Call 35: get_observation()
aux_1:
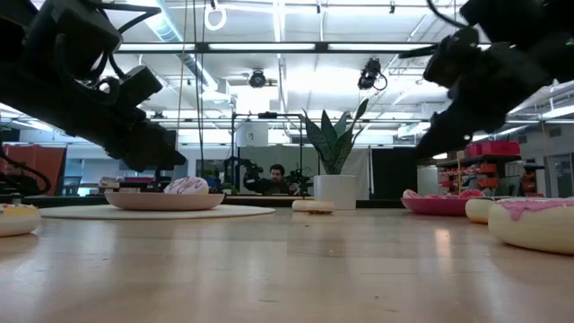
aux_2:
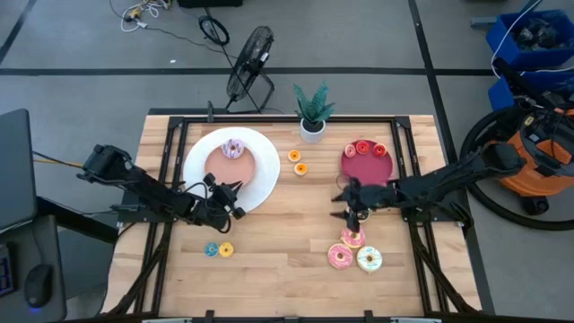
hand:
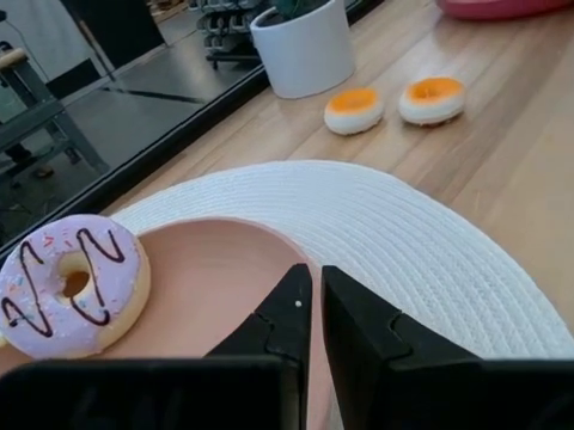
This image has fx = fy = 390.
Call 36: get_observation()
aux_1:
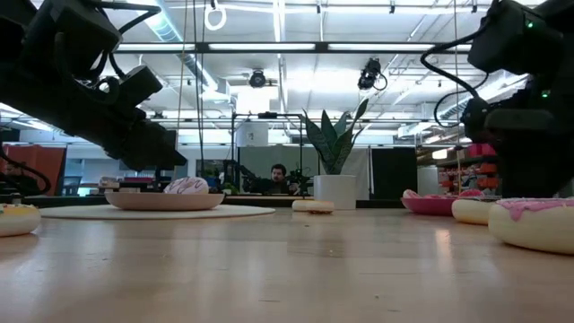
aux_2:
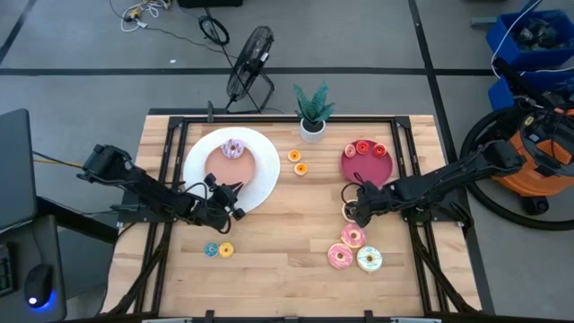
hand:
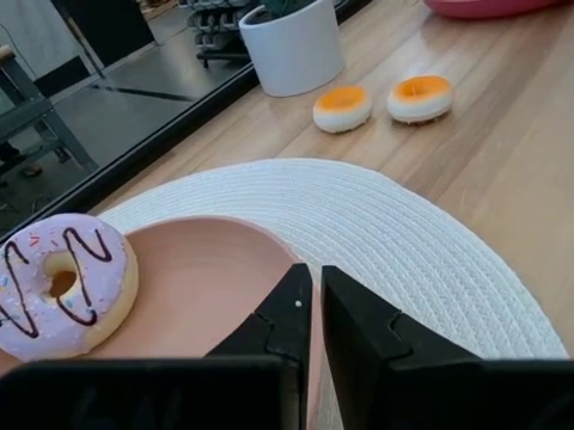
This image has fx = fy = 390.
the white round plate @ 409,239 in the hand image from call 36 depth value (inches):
8
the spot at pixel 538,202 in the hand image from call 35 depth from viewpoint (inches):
8
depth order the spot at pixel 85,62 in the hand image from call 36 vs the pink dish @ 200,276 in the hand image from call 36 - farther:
spot at pixel 85,62 in the hand image from call 36
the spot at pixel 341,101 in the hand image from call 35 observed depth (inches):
13
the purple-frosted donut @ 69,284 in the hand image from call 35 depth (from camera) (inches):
9
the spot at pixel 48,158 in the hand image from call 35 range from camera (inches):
91
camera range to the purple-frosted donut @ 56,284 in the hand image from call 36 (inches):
9
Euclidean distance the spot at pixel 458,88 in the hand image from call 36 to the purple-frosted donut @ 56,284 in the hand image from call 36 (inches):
13
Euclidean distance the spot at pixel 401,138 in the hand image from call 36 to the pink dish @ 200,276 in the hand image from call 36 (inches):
7
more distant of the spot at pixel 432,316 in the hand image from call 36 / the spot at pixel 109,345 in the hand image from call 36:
spot at pixel 109,345 in the hand image from call 36
